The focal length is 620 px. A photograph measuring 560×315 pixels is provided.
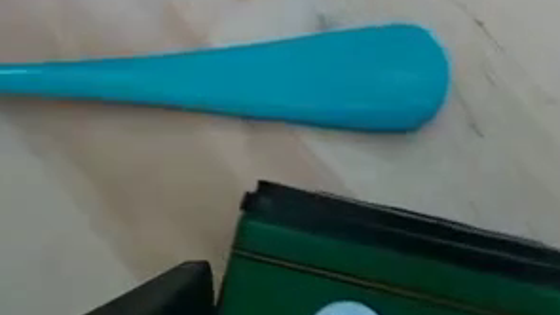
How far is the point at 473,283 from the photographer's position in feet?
0.29

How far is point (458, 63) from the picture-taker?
0.395 ft

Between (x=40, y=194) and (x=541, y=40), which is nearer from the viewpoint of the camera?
(x=541, y=40)

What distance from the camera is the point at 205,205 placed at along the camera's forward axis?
0.13m

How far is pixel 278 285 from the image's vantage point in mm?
95

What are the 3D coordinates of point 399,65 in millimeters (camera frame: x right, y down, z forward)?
(23, -18, 119)

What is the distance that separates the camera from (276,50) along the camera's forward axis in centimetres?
12.6

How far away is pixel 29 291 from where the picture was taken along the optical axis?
0.14 meters

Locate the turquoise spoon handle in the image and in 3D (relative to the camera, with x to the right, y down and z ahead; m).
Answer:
[177, 78], at (-0.020, -0.016, 0.129)

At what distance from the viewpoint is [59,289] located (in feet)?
0.44

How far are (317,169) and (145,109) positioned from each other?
0.126 ft

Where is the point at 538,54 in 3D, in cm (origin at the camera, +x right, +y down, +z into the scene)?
(5.1, -2.1, 11.7)

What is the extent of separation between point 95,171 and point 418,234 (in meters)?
0.07

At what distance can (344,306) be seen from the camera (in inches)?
3.61

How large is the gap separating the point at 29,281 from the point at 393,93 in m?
0.09

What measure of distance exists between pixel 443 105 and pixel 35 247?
0.09m

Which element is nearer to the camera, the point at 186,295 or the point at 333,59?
the point at 186,295

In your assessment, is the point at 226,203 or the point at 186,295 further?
the point at 226,203
